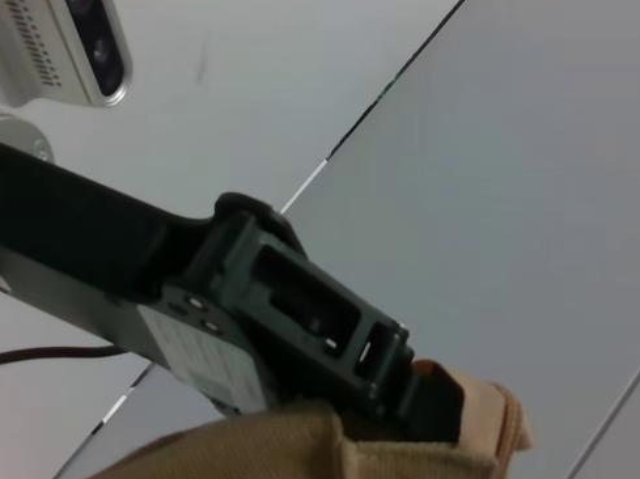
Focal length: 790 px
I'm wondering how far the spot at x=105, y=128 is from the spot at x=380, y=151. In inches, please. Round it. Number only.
9
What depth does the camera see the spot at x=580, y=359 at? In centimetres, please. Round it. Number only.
55
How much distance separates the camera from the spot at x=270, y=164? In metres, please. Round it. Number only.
0.64
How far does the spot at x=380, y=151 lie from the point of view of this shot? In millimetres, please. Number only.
660
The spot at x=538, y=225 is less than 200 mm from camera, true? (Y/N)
N
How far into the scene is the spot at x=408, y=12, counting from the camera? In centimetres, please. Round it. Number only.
70
